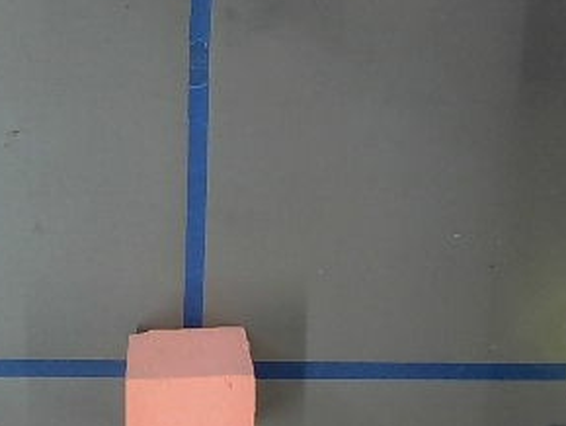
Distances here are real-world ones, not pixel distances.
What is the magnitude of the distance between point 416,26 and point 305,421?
0.724ft

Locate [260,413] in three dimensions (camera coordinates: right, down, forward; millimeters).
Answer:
(-13, 108, 508)

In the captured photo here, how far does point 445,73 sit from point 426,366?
0.16 meters

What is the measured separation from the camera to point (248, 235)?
479 mm

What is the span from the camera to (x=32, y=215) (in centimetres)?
46.3

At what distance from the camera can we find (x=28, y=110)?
447mm

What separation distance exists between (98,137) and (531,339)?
0.26m

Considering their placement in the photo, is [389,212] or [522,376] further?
[522,376]

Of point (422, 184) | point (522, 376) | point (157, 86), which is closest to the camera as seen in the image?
point (157, 86)

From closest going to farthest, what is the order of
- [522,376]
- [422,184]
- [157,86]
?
[157,86]
[422,184]
[522,376]

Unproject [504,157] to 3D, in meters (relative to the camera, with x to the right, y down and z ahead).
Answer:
(0.114, -0.029, 0.483)

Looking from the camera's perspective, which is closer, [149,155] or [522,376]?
[149,155]

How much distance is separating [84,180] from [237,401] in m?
0.13

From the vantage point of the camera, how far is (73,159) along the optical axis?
45.7 cm

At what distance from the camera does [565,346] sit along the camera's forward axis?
0.52m

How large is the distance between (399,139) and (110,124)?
149 millimetres

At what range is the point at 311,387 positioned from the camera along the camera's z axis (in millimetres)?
507

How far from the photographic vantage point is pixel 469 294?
50.2 cm

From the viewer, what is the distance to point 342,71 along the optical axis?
18.12 inches

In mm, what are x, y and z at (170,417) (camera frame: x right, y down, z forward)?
(-53, 96, 436)

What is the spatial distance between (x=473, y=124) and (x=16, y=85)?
0.23 meters

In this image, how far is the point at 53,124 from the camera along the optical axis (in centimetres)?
45.1
